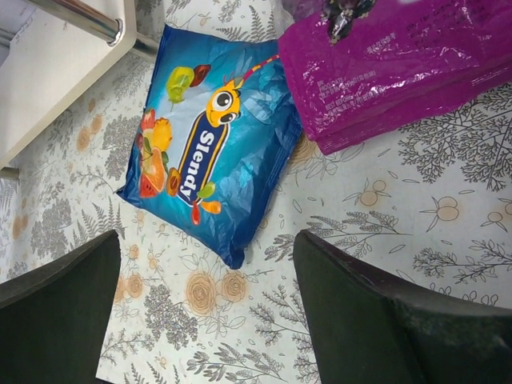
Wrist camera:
If you stood in front of the camera facing into its lens, which hand would be on the side of the magenta bag near 390,60: left or right? -> left
If this photo were mirrored left to right, would the magenta bag near 390,60 end up on the left half? -> yes
